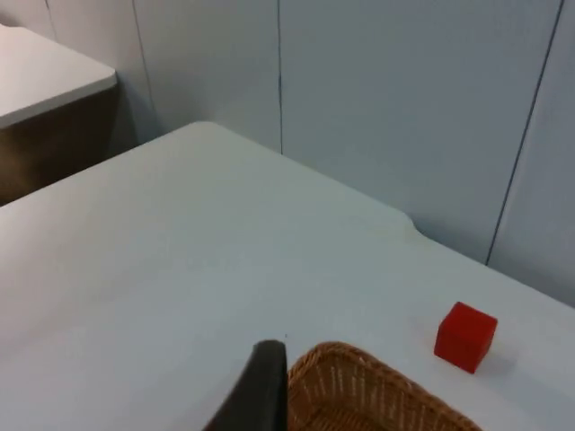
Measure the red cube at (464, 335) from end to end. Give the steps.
True size ≈ 6.7 cm
Opposite edges: (451, 363), (477, 310)
Apparent size = √((477 - 451)² + (363 - 310)²) = 59 px
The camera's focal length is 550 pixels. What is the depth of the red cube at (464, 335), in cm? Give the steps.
Distance from the camera = focal length · true size / apparent size = 550 · 6.7 / 59 = 62.5 cm
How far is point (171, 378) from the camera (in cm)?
60.9
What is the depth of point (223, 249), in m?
0.79
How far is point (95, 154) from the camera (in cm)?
139.3
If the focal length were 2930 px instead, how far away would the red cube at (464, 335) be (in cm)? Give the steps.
Distance from the camera = focal length · true size / apparent size = 2930 · 6.7 / 59 = 332.7 cm
